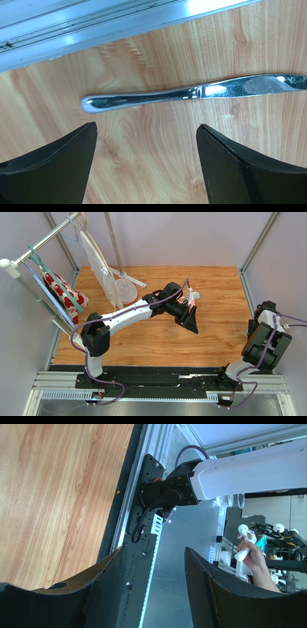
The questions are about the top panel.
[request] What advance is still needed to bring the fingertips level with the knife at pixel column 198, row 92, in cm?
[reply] Around 2.9 centimeters to go.
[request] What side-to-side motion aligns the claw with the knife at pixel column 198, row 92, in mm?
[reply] Should be 42 millimeters to the right.
